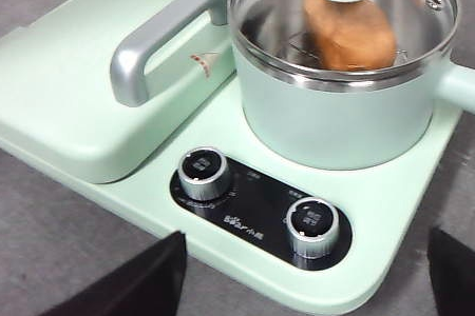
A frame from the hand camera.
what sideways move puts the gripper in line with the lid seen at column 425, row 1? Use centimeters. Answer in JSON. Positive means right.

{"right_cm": 8.3}

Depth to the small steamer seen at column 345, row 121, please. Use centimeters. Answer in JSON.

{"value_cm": 30.8}

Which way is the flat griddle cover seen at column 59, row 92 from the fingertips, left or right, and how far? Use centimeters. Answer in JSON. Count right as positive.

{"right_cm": -18.2}

